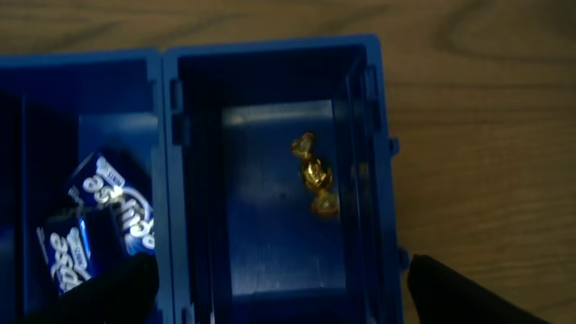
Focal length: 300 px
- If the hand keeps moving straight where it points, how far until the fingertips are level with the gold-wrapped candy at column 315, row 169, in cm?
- I'd say 10.6 centimetres.
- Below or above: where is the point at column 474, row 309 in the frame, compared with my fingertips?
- The point at column 474, row 309 appears below the fingertips in the frame.
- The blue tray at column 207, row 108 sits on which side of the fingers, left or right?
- Left, judging by the image.
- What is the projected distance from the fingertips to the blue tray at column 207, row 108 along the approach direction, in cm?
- That'd be 9.9 centimetres.
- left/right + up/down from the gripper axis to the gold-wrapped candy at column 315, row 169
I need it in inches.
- It's 0.7 inches right and 1.0 inches down in the gripper's frame.
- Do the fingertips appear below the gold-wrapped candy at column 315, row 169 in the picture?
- Yes.
